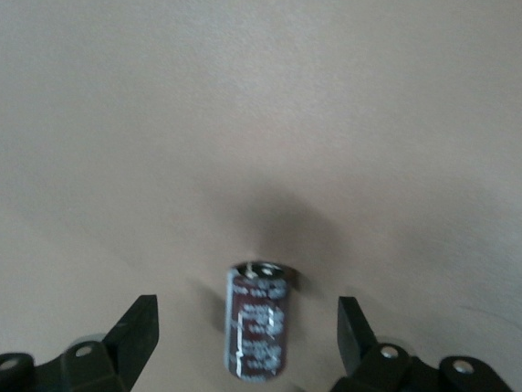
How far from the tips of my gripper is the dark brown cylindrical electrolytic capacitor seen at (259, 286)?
Around 2.3 centimeters

